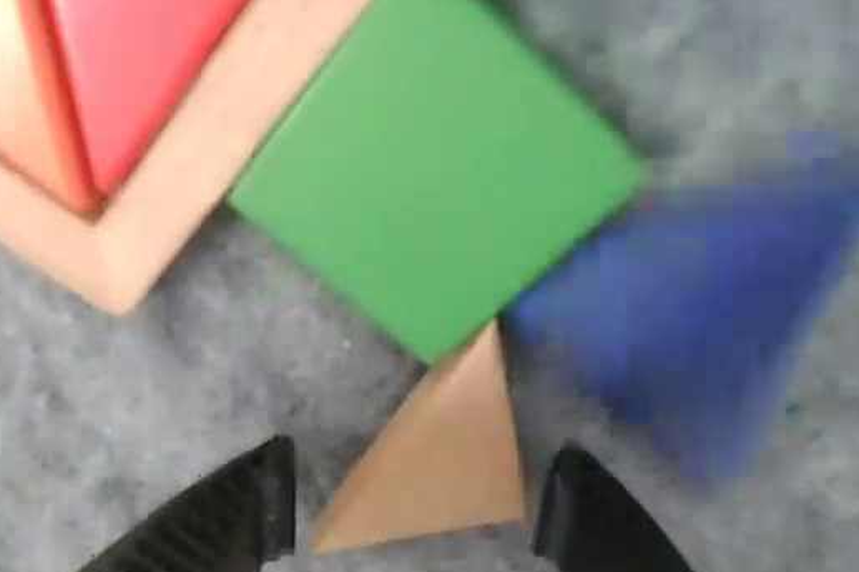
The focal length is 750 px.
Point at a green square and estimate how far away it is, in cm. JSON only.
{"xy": [436, 170], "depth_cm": 8.7}
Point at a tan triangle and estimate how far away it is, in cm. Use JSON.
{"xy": [442, 469], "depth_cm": 10.6}
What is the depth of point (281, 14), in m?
0.080
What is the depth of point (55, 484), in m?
0.129
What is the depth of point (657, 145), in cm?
9.3
